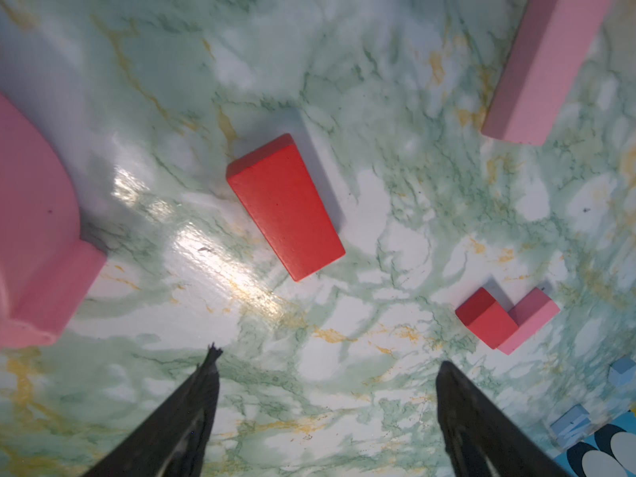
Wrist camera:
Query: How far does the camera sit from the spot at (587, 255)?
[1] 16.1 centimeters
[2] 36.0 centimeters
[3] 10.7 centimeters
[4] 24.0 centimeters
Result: 4
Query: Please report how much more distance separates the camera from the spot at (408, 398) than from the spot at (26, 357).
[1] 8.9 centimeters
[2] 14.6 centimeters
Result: 2
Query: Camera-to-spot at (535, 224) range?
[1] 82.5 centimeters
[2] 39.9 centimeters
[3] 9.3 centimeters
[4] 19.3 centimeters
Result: 4
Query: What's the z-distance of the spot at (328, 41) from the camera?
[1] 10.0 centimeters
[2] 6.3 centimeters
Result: 1
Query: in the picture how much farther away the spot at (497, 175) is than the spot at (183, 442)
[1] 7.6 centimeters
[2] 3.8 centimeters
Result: 1
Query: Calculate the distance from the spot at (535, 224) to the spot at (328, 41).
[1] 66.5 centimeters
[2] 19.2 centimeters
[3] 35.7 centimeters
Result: 2
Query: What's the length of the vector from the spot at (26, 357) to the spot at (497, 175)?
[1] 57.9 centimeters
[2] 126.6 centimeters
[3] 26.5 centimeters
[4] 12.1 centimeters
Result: 3
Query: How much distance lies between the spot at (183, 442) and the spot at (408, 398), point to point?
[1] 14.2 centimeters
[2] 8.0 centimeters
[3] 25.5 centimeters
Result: 3
